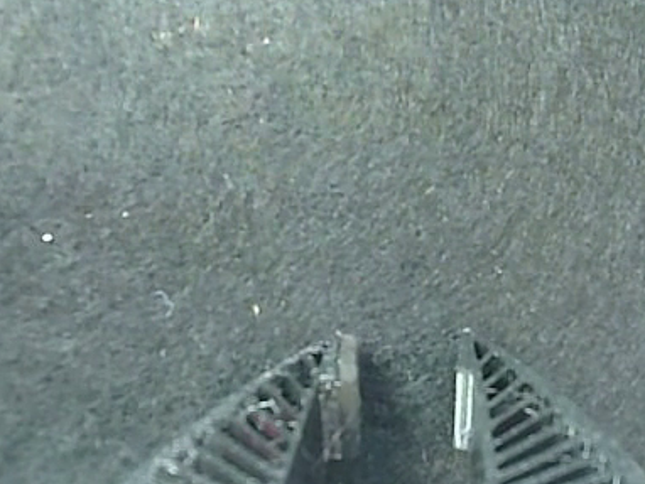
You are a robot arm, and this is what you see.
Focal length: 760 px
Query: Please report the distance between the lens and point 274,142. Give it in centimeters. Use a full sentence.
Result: Looking through the camera, point 274,142 is about 13.3 cm away.
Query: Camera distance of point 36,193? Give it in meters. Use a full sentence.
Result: The range from the camera to point 36,193 is 0.135 m.
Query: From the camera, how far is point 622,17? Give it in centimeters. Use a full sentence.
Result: From the lens, point 622,17 is about 13.6 cm away.
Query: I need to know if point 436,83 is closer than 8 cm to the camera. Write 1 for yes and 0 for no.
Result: 0
